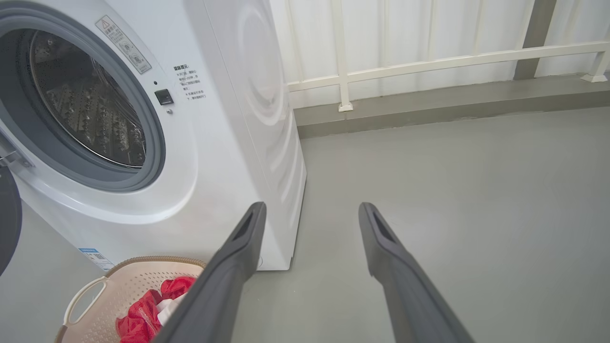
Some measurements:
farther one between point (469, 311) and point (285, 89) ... Point (285, 89).
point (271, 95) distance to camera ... 22.9 inches.
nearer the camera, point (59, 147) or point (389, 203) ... Point (59, 147).
